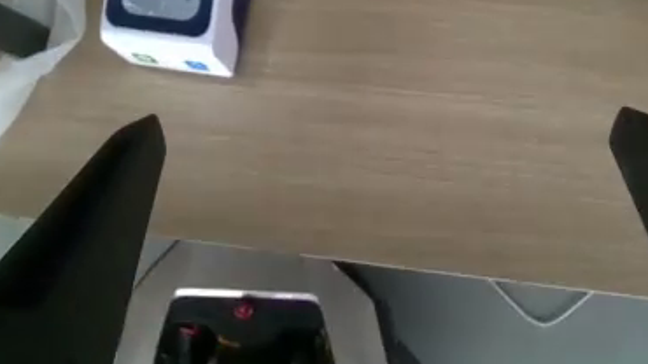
(1) What is the depth value of pixel 564,242? Use centimetres.
Solution: 40.8
(2) Report the depth value at pixel 475,333. Use centimetres.
Solution: 113.3
(3) Estimate the distance between the camera and pixel 531,350. Use centimetres.
Solution: 111.2
(4) I'd like the distance from the camera to pixel 619,345. Use centimetres.
Solution: 108.2
(5) What's the z-distance of pixel 300,181 from the camera? Use centimetres.
Solution: 43.9
(6) Would pixel 118,7 be more than 56 cm from the camera in this shot? Reply YES or NO.
Solution: NO.
